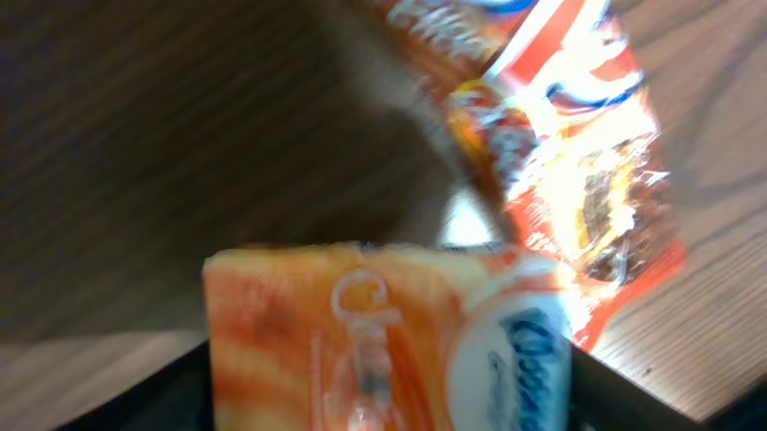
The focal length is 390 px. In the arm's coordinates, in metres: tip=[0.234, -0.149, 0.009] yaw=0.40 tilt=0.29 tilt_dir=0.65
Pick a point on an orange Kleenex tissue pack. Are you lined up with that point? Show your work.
Orange Kleenex tissue pack: at (387, 339)
Where the gripper would land: (362, 300)
Error right in the picture ~ -0.005 m (as if seen from straight overhead; perspective puts the point's pixel right of the landing spot)
Error up in the picture ~ 0.022 m (as if seen from straight overhead; perspective puts the point's pixel below the landing spot)
Picture right, in the arm's axes = (cos(yaw), sin(yaw)) = (cos(0.40), sin(0.40)) = (0.921, 0.389)
Picture up, in the arm's axes = (-sin(yaw), cos(yaw)) = (-0.389, 0.921)
Move = error right * picture right + error up * picture up = -0.005 * (0.921, 0.389) + 0.022 * (-0.389, 0.921) = (-0.013, 0.018) m
New position = tip + move = (0.234, -0.149) + (-0.013, 0.018) = (0.221, -0.131) m
Distance to move = sqrt((-0.013)**2 + 0.018**2) = 0.022 m
Lined up (within 0.02 m)? 0.022 >= 0.02, so no
